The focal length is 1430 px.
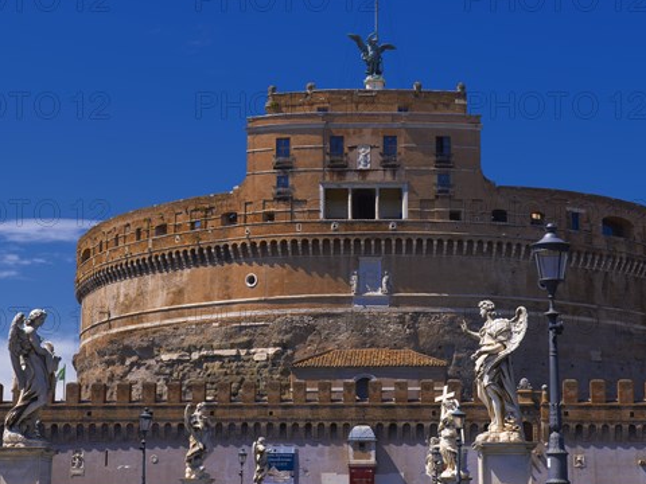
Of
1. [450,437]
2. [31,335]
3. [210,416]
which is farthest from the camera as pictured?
[210,416]

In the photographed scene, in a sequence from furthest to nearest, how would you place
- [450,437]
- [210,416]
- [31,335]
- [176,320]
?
[176,320] → [210,416] → [450,437] → [31,335]

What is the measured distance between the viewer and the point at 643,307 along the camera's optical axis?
243ft

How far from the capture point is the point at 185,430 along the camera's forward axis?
196ft

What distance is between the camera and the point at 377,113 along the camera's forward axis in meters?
70.1

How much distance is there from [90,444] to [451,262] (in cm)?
1960

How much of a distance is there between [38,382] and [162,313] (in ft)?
178

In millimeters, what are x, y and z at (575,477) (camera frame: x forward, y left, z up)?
(58792, -10409, -9742)

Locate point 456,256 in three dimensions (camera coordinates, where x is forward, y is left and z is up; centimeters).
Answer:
(6898, -647, -68)

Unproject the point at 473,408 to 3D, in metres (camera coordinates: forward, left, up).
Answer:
(59.16, -6.23, -6.90)

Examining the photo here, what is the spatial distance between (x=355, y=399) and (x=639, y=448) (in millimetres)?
11879

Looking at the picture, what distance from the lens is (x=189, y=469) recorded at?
37.9 metres

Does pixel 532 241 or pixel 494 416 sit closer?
pixel 494 416

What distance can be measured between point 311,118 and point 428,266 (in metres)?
9.30

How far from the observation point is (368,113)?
7016 centimetres

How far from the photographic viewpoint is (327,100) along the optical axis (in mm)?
71291

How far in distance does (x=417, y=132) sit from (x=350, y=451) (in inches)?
703

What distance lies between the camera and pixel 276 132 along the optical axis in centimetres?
7041

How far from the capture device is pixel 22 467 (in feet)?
61.6

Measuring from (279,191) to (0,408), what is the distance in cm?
1753

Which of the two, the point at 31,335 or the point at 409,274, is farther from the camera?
the point at 409,274

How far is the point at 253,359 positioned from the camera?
6885 centimetres
